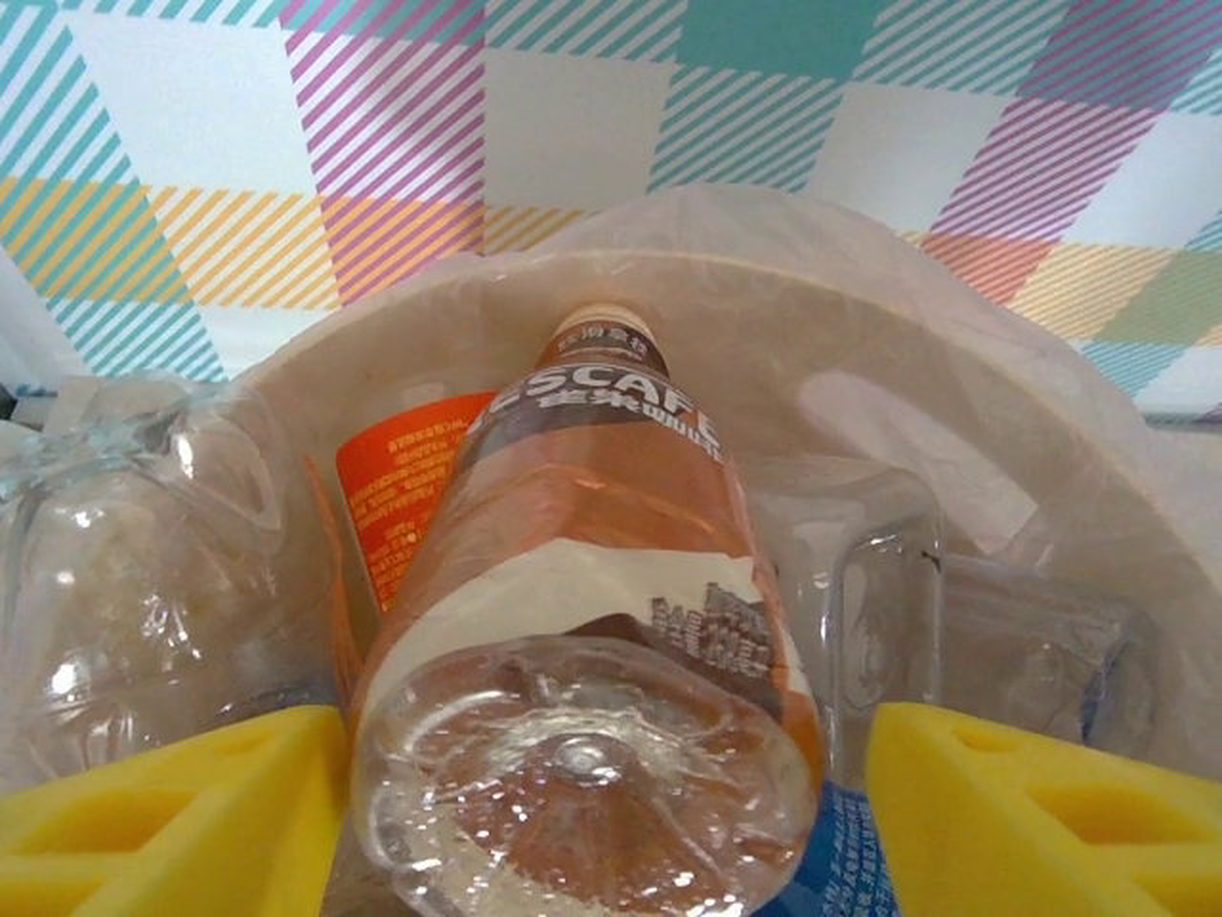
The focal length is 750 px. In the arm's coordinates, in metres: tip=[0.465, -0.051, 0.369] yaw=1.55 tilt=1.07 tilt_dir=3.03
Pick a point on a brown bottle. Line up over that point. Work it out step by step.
Brown bottle: pixel (587, 726)
Going straight down, the gripper lands at: (606, 744)
Offset right in the image ≈ -0.004 m
Offset up in the image ≈ -0.001 m
Image right, in the arm's axes = (cos(yaw), sin(yaw)) = (cos(1.55), sin(1.55)) = (0.021, 1.000)
Image up, in the arm's axes = (-sin(yaw), cos(yaw)) = (-1.000, 0.021)
Move = offset right × image right + offset up × image up = -0.004 × (0.021, 1.000) + (-0.001) × (-1.000, 0.021) = (0.001, -0.004) m
Target = tip + move = (0.465, -0.051) + (0.001, -0.004) = (0.466, -0.055) m
Distance to move = √(0.001² + (-0.004)²) = 0.004 m
Already lined up (within 0.02 m)? 0.004 < 0.02, so yes
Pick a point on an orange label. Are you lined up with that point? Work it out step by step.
Orange label: pixel (392, 467)
Going straight down, the gripper lands at: (606, 744)
Offset right in the image ≈ -0.042 m
Offset up in the image ≈ 0.077 m
Image right, in the arm's axes = (cos(yaw), sin(yaw)) = (cos(1.55), sin(1.55)) = (0.021, 1.000)
Image up, in the arm's axes = (-sin(yaw), cos(yaw)) = (-1.000, 0.021)
Move = offset right × image right + offset up × image up = -0.042 × (0.021, 1.000) + 0.077 × (-1.000, 0.021) = (-0.078, -0.040) m
Target = tip + move = (0.465, -0.051) + (-0.078, -0.040) = (0.387, -0.091) m
Distance to move = √((-0.078)² + (-0.040)²) = 0.088 m
Lined up (within 0.02 m)? 0.088 ≥ 0.02, so no
